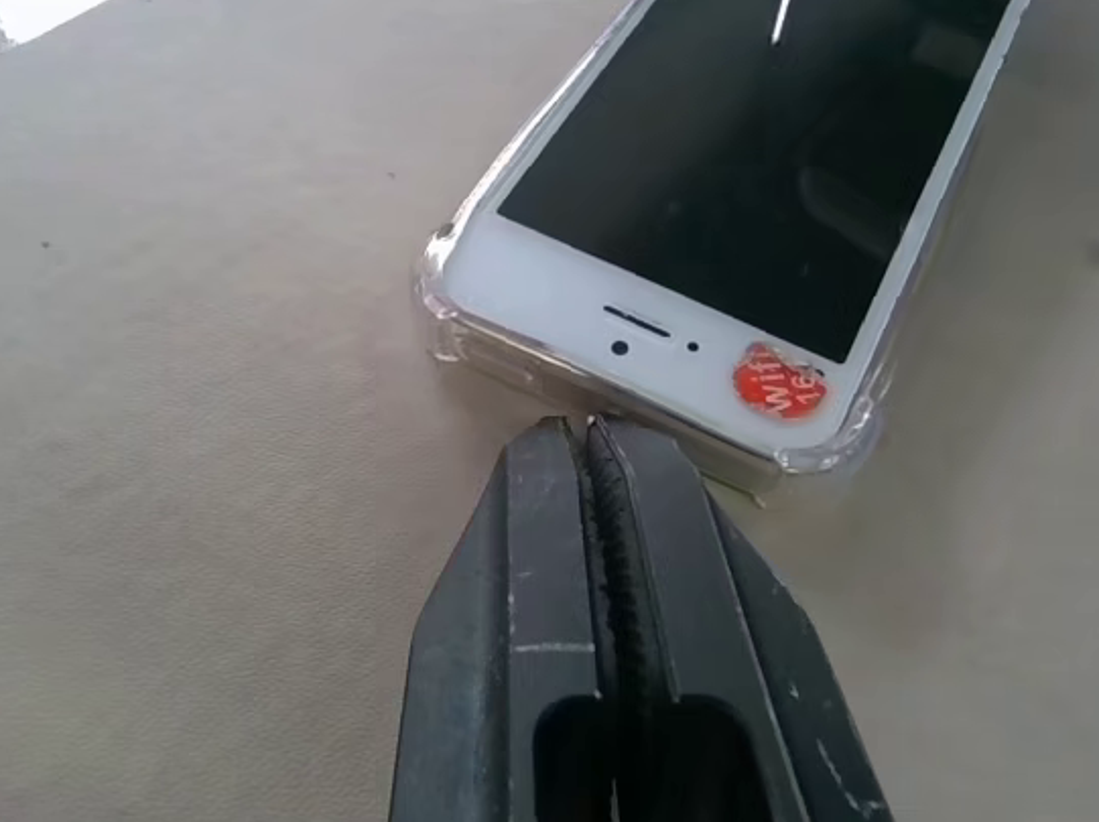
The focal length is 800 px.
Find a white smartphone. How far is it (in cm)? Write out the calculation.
Pixel: (701, 226)
Opposite edges: (594, 48), (943, 199)
Apparent size = sqrt((943 - 594)^2 + (199 - 48)^2) = 380 px
Actual size ≈ 5.5 cm
Depth = focal length * actual size / apparent size = 800 * 5.5 / 380 = 11.6 cm
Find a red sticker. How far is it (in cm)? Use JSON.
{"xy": [783, 388], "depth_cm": 9.3}
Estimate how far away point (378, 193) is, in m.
0.12
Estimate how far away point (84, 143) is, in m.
0.13
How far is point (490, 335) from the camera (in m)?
0.10
